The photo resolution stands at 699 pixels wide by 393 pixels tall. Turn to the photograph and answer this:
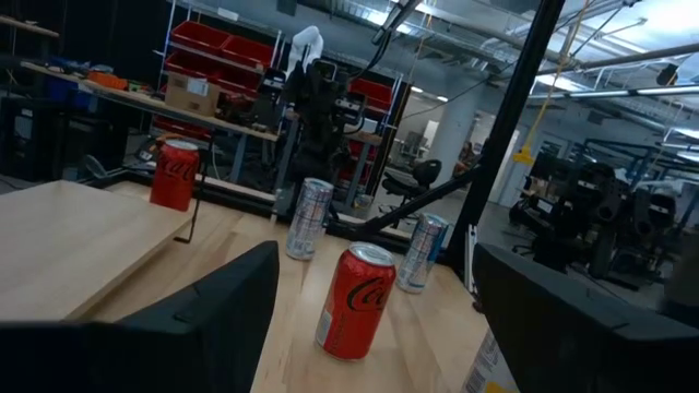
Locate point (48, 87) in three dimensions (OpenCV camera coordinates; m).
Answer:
(-2.537, -0.940, 2.926)

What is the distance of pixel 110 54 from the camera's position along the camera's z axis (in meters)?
3.610

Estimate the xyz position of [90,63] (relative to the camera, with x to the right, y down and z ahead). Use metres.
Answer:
(-2.647, -1.380, 3.536)

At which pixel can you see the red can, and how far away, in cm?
(354, 302), 37.0 cm

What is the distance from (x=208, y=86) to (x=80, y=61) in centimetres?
175.3

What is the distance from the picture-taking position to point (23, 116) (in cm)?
276.9

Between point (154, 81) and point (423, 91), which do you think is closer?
point (154, 81)

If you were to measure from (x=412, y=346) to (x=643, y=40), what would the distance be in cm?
519.7

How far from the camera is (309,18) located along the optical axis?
15.385 ft

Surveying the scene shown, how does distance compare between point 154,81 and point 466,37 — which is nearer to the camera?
point 154,81

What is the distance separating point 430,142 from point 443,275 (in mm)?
4359

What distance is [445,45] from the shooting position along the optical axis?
4845 mm

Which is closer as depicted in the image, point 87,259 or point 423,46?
point 87,259

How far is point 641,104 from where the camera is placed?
15.024ft

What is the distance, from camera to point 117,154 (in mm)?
3170

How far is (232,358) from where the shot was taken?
0.071 metres

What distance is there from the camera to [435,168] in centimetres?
341.0

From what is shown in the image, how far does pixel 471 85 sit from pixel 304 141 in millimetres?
4801
